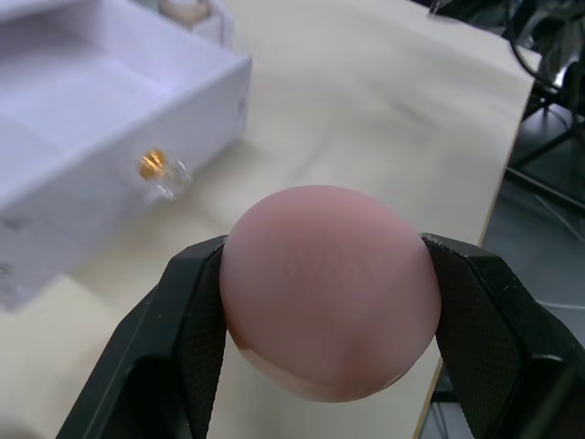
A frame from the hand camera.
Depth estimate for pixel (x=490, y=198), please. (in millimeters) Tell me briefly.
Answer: Seen from the camera, pixel (x=490, y=198) lies at a depth of 328 mm.
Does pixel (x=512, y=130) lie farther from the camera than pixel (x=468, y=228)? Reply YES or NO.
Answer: YES.
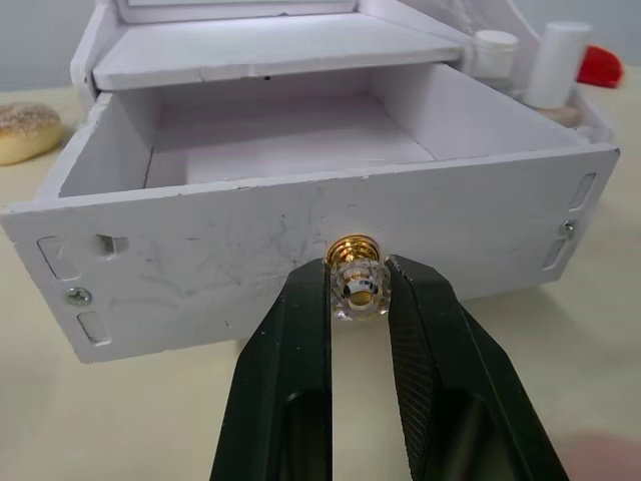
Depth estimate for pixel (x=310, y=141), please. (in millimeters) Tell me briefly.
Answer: Seen from the camera, pixel (x=310, y=141) lies at a depth of 206 mm.
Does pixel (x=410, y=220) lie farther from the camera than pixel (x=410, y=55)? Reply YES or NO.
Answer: NO.
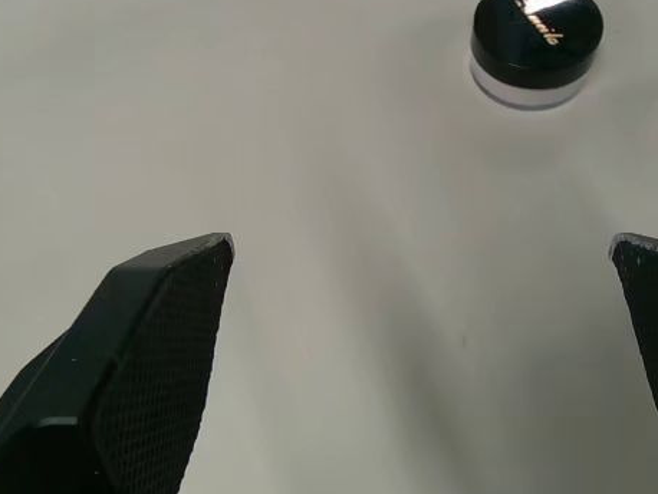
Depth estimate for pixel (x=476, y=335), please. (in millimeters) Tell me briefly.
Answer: Seen from the camera, pixel (x=476, y=335) lies at a depth of 192 mm.
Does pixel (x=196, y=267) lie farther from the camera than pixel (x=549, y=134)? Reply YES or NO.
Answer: NO.
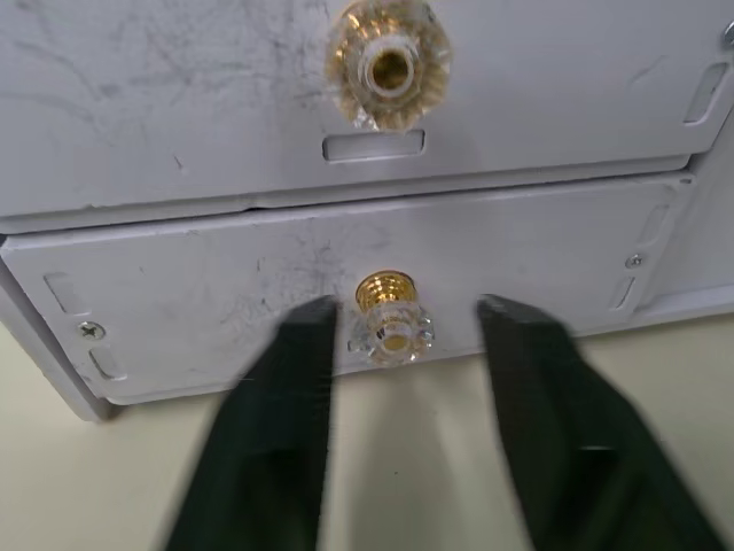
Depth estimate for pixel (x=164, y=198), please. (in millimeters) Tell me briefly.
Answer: Seen from the camera, pixel (x=164, y=198) lies at a depth of 82 mm.
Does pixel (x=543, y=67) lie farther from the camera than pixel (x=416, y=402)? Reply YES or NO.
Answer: NO.
